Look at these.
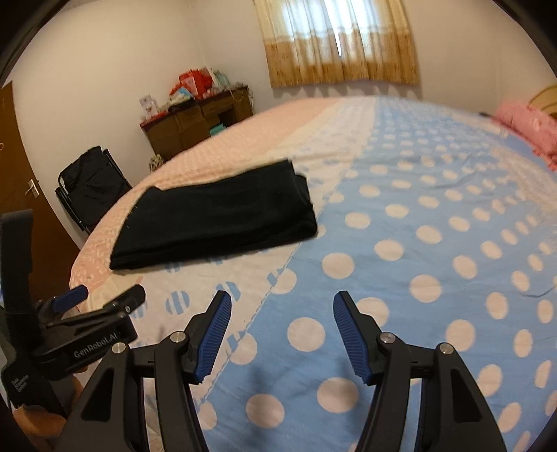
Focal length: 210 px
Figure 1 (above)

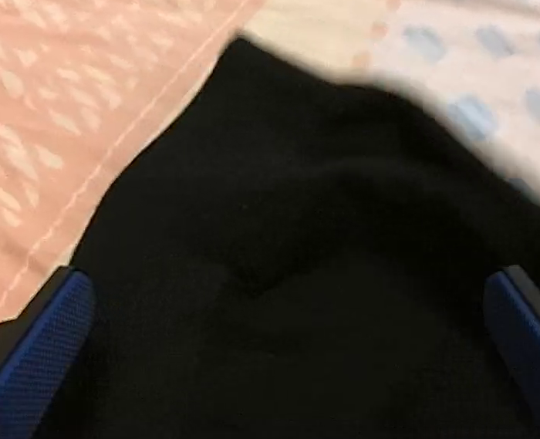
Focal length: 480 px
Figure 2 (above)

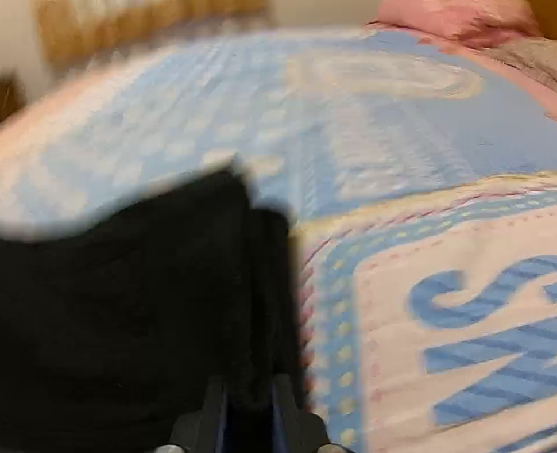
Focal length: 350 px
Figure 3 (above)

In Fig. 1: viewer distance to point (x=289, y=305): 7.2 in
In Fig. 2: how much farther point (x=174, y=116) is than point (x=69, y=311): 4.5 in
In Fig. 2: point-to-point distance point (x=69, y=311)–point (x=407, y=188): 5.2 in
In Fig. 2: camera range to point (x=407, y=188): 7.1 in
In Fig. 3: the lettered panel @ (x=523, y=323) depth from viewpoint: 5.0 in
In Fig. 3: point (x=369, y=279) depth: 6.9 in
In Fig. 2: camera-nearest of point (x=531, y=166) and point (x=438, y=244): point (x=438, y=244)
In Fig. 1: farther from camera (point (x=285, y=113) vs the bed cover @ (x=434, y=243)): point (x=285, y=113)
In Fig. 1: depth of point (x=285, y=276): 8.2 in
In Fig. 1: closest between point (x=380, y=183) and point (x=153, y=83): point (x=380, y=183)
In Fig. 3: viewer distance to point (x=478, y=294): 5.8 in
